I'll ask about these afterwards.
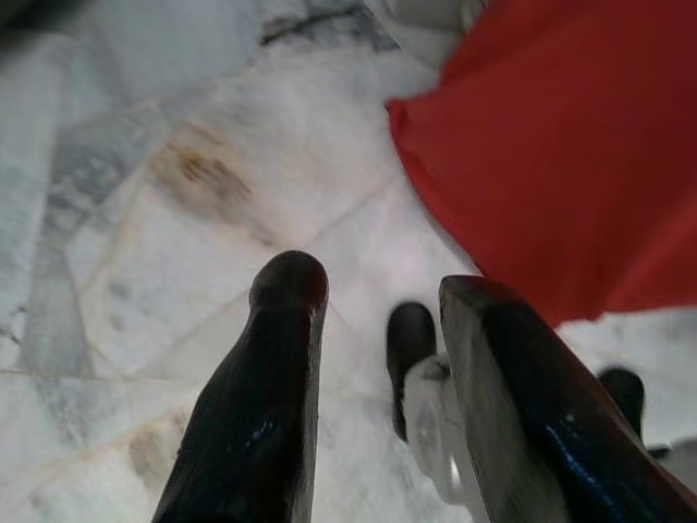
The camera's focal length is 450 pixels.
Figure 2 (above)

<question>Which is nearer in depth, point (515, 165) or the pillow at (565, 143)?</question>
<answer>the pillow at (565, 143)</answer>
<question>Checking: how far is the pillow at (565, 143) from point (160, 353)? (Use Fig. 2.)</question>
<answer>about 590 mm</answer>
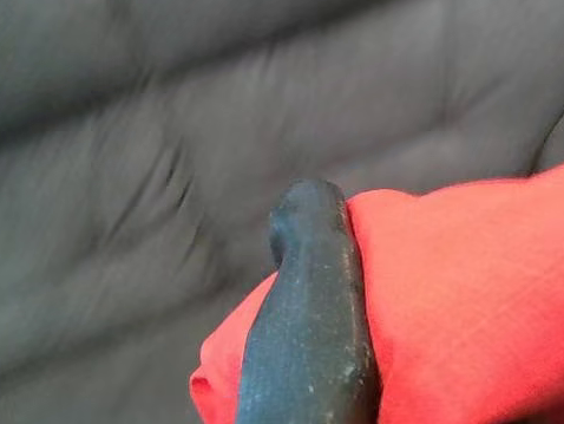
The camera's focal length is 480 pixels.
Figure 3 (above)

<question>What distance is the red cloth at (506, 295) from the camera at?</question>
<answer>about 53 mm</answer>
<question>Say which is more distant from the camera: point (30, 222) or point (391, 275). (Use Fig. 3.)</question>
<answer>point (30, 222)</answer>
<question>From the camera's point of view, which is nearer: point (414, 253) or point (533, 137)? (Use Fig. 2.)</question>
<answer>point (533, 137)</answer>
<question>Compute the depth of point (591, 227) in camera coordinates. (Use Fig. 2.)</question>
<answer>about 380 mm</answer>
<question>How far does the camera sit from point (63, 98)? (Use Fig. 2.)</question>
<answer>about 684 mm</answer>
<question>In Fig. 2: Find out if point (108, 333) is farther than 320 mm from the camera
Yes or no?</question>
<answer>yes</answer>
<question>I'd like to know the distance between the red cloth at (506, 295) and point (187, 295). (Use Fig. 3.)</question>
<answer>about 684 mm</answer>
